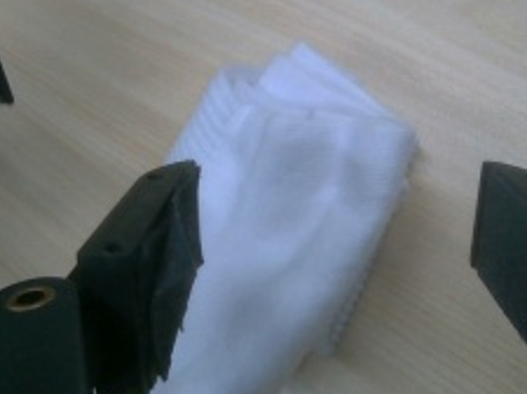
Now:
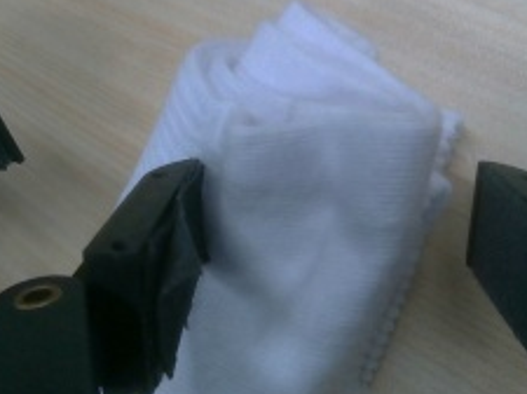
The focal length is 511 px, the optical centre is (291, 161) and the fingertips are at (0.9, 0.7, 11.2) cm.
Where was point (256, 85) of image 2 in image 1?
[272, 98]
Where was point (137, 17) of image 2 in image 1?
[162, 47]
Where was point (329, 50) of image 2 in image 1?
[329, 78]
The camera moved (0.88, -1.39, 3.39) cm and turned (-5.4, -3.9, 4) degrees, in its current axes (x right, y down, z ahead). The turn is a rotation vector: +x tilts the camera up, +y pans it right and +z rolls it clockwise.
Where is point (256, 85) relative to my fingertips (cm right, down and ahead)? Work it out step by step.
Match in image 1: (272, 98)
Lens distortion: small
Corrected for the turn = (272, 98) rotated by (5.4, 3.9, -4) degrees = (301, 49)
Disparity in x = 301 − 256 = 45 px
Pixels from centre = 301 − 291 = 10 px
Depth = (focal length × move right − pixels from centre × move ahead) ÷ disparity = (511 × 0.88 − 10 × 3.39) ÷ 45 = (449.68 − 33.9) ÷ 45 = 415.78 ÷ 45 = 9.2 cm
Right of the camera = (x − centre x) × depth ÷ focal length = (256 − 291) × 9.2 ÷ 511 = -0.6 cm
Down from the camera = (y − centre y) × depth ÷ focal length = (85 − 161) × 9.2 ÷ 511 = -1.4 cm
From the fingertips = (right, down, depth) − fingertips = (-0.6, -1.4, 9.2) − (0.9, 0.7, 11.2) = (-1.5, -2.1, -2.0) cm
Between the fingers? no
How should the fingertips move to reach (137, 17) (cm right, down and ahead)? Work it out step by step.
Match in image 1: (162, 47)
Lens distortion: small
Corrected for the turn = (162, 47) rotated by (5.4, 3.9, -4) degrees = (186, 6)
Disparity in x = 186 − 137 = 49 px
Pixels from centre = 186 − 291 = -105 px
Depth = (focal length × move right − pixels from centre × move ahead) ÷ disparity = (511 × 0.88 − (-105) × 3.39) ÷ 49 = (449.68 − (-355.95)) ÷ 49 = 805.63 ÷ 49 = 16.4 cm
Right of the camera = (x − centre x) × depth ÷ focal length = (137 − 291) × 16.4 ÷ 511 = -4.9 cm
Down from the camera = (y − centre y) × depth ÷ focal length = (17 − 161) × 16.4 ÷ 511 = -4.6 cm
From the fingertips = (right, down, depth) − fingertips = (-4.9, -4.6, 16.4) − (0.9, 0.7, 11.2) = (-5.8, -5.3, 5.2) cm
Between the fingers? no
